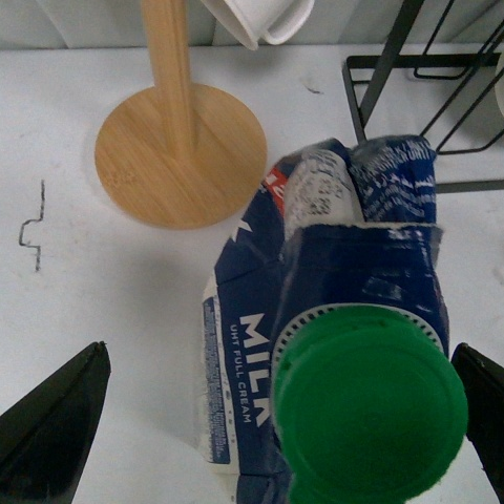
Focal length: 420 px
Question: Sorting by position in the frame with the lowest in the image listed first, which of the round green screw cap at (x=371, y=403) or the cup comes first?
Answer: the round green screw cap

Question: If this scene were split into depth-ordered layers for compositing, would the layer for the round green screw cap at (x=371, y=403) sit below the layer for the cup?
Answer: no

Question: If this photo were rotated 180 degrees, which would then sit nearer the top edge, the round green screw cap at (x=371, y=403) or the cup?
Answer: the round green screw cap

